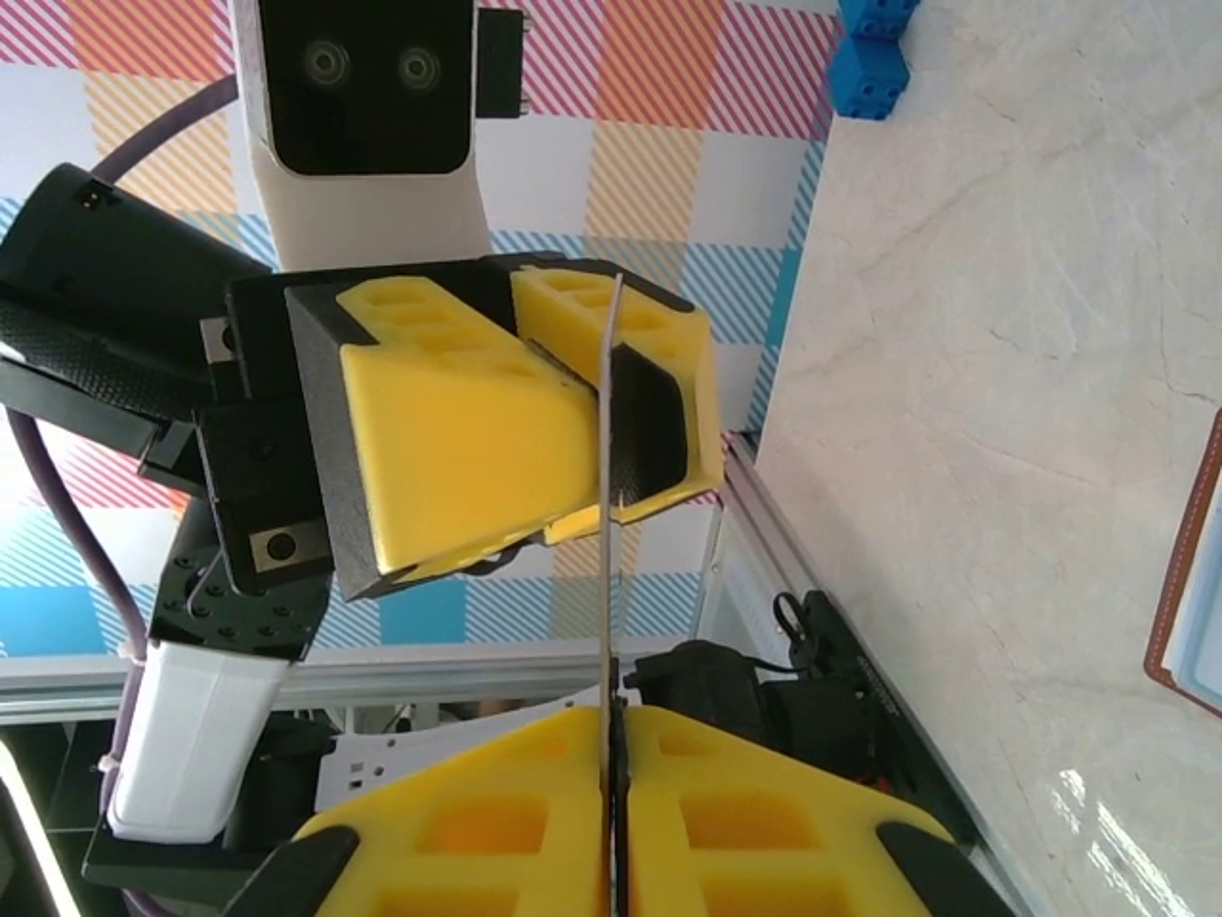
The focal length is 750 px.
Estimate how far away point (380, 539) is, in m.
0.107
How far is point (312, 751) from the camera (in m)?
0.421
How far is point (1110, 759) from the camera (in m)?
0.302
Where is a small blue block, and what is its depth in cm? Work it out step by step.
Pixel: (867, 75)
Edges: (829, 75), (908, 83)
Span in the image = sqrt((908 - 829)^2 + (83 - 75)^2) = 79 px
Actual span ≈ 4.9 cm
Distance from the camera = focal length * actual span / span in the image = 750 * 4.9 / 79 = 46.5 cm
